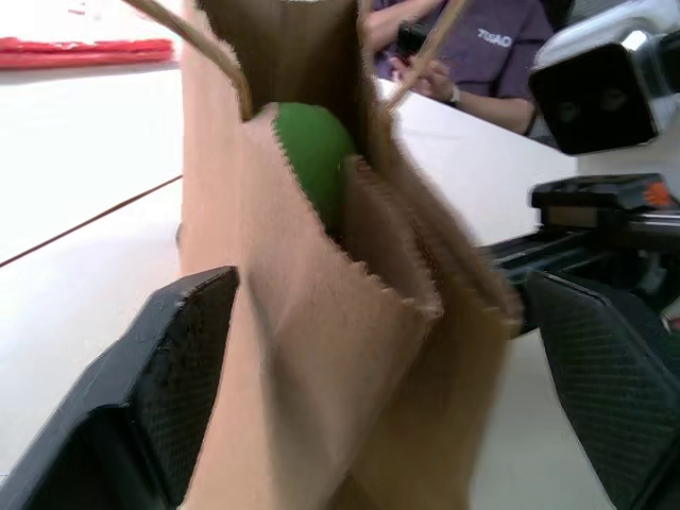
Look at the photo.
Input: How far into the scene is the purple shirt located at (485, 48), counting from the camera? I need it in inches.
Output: 36.1 in
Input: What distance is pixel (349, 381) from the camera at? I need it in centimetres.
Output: 6.9 cm
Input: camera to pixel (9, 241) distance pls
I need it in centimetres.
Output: 23.0 cm
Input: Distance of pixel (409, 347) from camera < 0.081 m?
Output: yes
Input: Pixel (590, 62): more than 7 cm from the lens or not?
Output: yes
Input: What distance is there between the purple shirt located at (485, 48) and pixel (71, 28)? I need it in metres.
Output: 0.802 m
